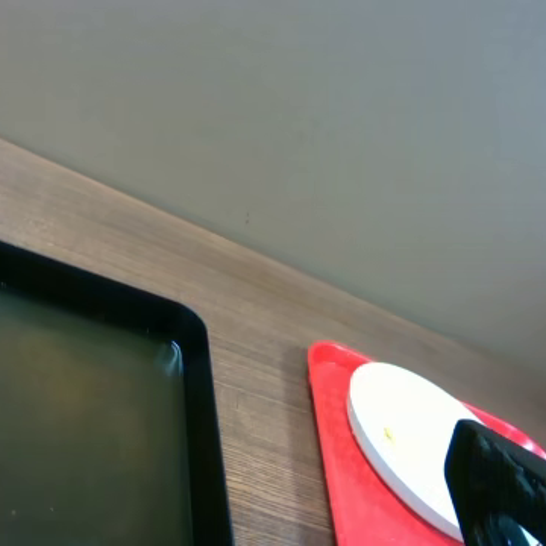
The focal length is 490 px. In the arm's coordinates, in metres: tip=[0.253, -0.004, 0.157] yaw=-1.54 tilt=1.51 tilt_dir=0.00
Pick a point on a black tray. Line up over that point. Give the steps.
Black tray: at (52, 358)
Spot straight below the gripper: below the image
Offset right in the image ≈ -0.030 m
Offset up in the image ≈ 0.187 m
Image right, in the arm's axes = (cos(yaw), sin(yaw)) = (cos(-1.54), sin(-1.54)) = (0.031, -1.000)
Image up, in the arm's axes = (-sin(yaw), cos(yaw)) = (1.000, 0.031)
Move = offset right · image right + offset up · image up = -0.030 · (0.031, -1.000) + 0.187 · (1.000, 0.031) = (0.186, 0.036) m
Target = tip + move = (0.253, -0.004) + (0.186, 0.036) = (0.439, 0.032) m
Length of the move = √(0.186² + 0.036²) = 0.189 m
Already lined up (within 0.02 m)? 0.189 ≥ 0.02, so no
